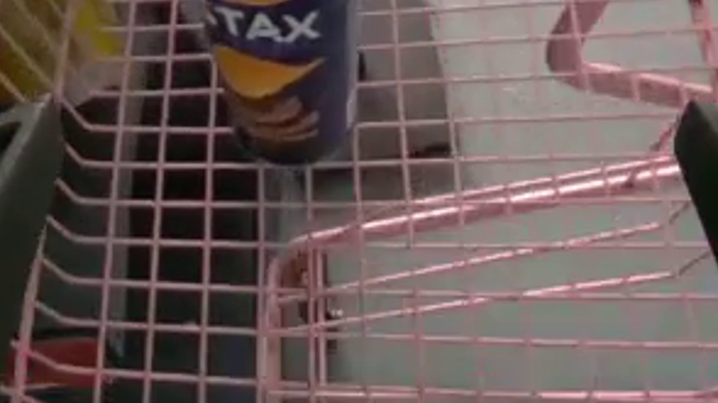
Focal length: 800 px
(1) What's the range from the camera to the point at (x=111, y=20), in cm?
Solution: About 49.9 cm.
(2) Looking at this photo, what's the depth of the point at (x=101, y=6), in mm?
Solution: Approximately 477 mm.
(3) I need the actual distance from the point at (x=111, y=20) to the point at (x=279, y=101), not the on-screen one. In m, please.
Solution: The distance is about 0.209 m.
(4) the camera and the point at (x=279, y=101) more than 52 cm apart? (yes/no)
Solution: No
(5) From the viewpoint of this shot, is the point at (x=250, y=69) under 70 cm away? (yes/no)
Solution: Yes
